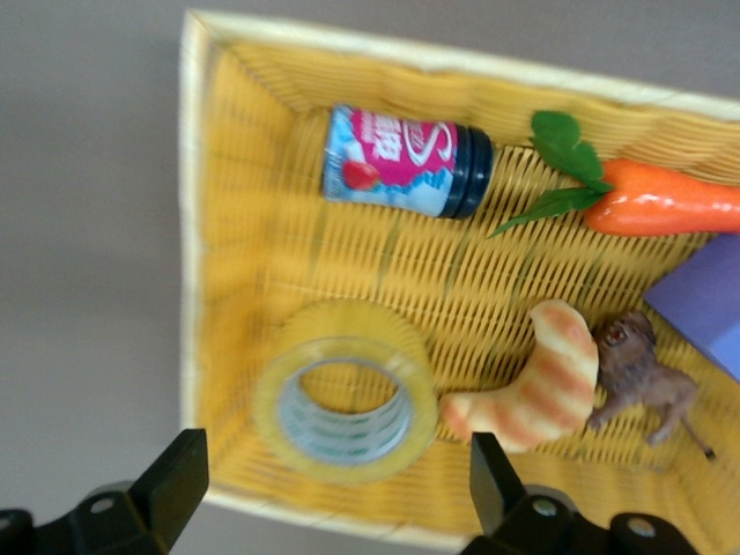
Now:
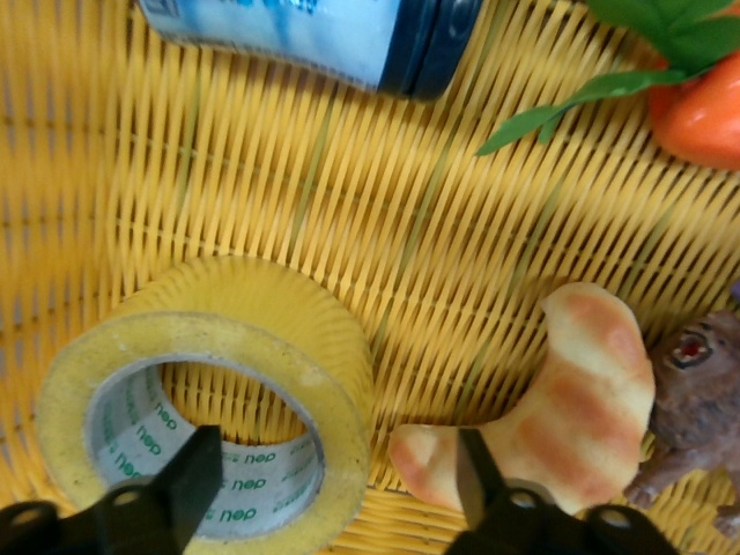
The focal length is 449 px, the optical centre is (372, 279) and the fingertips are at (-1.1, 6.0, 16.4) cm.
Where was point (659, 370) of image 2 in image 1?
[601, 348]
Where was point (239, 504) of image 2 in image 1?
[355, 447]
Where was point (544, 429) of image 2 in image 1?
[535, 388]
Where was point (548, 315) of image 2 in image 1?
[533, 320]
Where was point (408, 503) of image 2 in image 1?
[451, 446]
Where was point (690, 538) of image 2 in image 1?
[638, 457]
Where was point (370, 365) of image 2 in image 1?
[426, 357]
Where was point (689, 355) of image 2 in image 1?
[615, 339]
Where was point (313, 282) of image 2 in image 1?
[391, 310]
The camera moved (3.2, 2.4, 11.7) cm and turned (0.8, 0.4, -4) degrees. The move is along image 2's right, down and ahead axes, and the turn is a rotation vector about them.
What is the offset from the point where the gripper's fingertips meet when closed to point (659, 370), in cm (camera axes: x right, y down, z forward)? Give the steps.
In image 1: (601, 348)
Lens distortion: small
Corrected for the turn = (601, 348) rotated by (-0.8, -0.4, 4) degrees = (592, 370)
Parallax in x = 592 - 659 = -67 px
Pixels from centre = 592 - 372 = 220 px
Depth = (focal length * move right - pixels from centre * move ahead) / parallax = (449 * 3.2 - 220 * 11.7) / (-67) = (1436.8 - 2574) / (-67) = -1137.2 / (-67) = 17.0 cm
Right of the camera = (x - centre x) * depth / focal length = (659 - 372) * 17.0 / 449 = 10.9 cm
Down from the camera = (y - centre y) * depth / focal length = (370 - 279) * 17.0 / 449 = 3.4 cm
Offset = (right, down, depth) - fingertips = (10.9, 3.4, 17.0) - (-1.1, 6.0, 16.4) = (12.0, -2.6, 0.6) cm
If I closed now, would that point be between the fingertips? no
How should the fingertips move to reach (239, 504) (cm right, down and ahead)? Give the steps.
In image 1: (355, 447)
Lens distortion: small
Corrected for the turn = (355, 447) rotated by (-0.8, -0.4, 4) degrees = (340, 453)
Parallax in x = 340 - 239 = 101 px
Pixels from centre = 340 - 372 = -32 px
Depth = (focal length * move right - pixels from centre * move ahead) / parallax = (449 * 3.2 - (-32) * 11.7) / 101 = (1436.8 - (-374.4)) / 101 = 1811.2 / 101 = 17.9 cm
Right of the camera ≈ -5.4 cm
Down from the camera ≈ 9.1 cm
Offset = (right, down, depth) - fingertips = (-5.4, 9.1, 17.9) - (-1.1, 6.0, 16.4) = (-4.3, 3.1, 1.5) cm
If I closed now, would that point be between the fingertips? no
